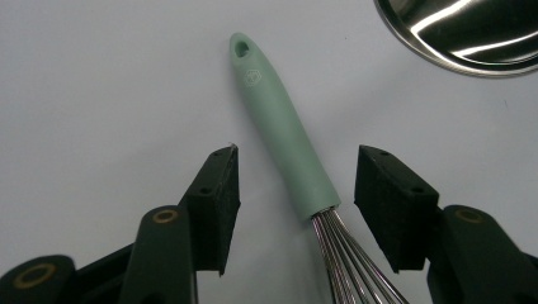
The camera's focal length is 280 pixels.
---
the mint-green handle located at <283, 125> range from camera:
14.6 cm.
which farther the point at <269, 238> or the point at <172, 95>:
The point at <172, 95>.
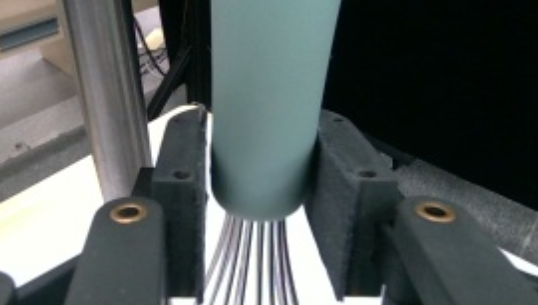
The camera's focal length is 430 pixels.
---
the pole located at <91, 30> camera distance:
11.9 cm.
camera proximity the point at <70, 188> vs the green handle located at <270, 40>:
The green handle located at <270, 40>.
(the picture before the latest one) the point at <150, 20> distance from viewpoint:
19.6 cm.
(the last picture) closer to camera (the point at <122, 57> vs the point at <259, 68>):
The point at <259, 68>.
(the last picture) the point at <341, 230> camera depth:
8.4 cm.
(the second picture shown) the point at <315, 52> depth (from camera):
8.1 cm.
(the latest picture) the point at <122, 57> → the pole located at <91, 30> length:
1.2 cm.
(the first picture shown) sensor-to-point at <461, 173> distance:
16.4 cm.
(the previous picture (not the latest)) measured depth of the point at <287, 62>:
18.6 cm.
